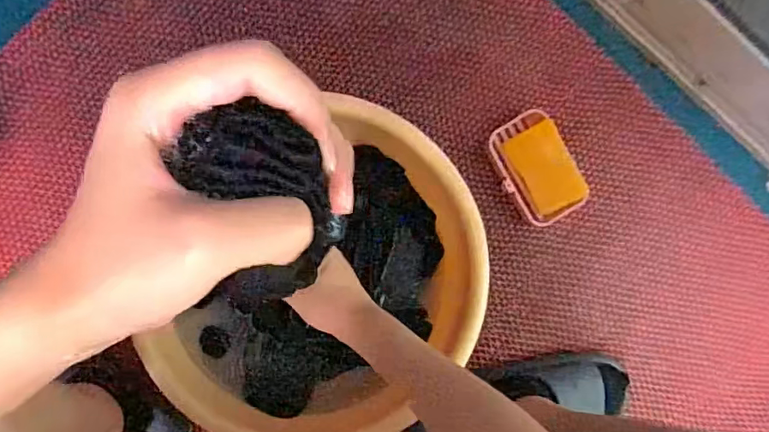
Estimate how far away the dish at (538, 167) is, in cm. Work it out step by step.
Edges: (510, 120), (562, 217)
True span ≈ 13.5 cm
Span in pixels = √((562 - 510)² + (217 - 120)²) = 110 px
Focal length ≈ 550 px
Distance from the camera = focal length · true span / span in pixels = 550 · 13.5 / 110 = 67.5 cm
